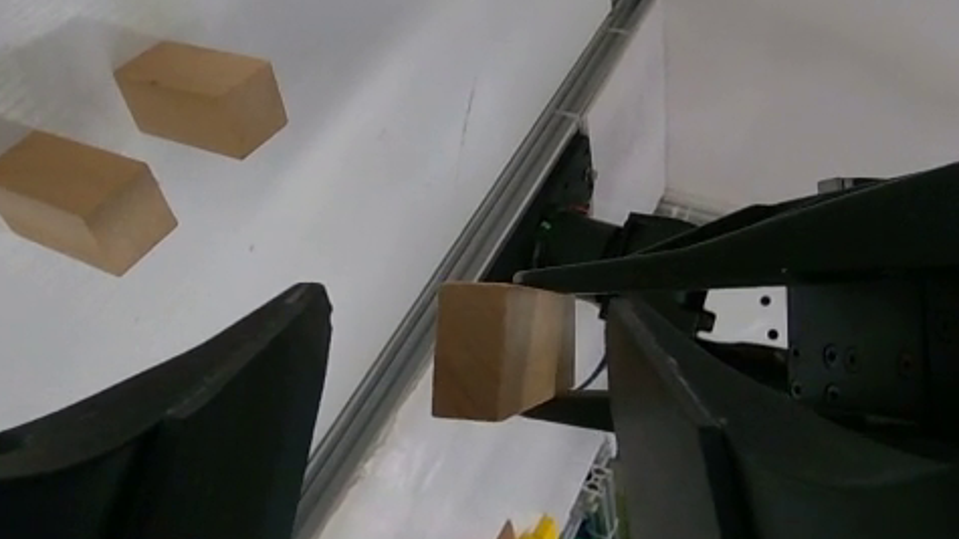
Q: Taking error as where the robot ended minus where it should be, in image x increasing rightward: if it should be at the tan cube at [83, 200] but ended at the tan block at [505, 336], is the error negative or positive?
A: Positive.
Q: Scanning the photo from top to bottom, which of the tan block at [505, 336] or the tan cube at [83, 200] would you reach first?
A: The tan cube.
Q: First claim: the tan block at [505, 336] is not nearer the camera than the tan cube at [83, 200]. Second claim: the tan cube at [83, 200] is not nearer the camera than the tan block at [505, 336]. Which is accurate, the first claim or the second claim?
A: The second claim.
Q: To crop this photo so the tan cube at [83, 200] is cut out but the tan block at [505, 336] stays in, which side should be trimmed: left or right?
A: Left.
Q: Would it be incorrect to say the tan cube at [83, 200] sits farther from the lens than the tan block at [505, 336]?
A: No.
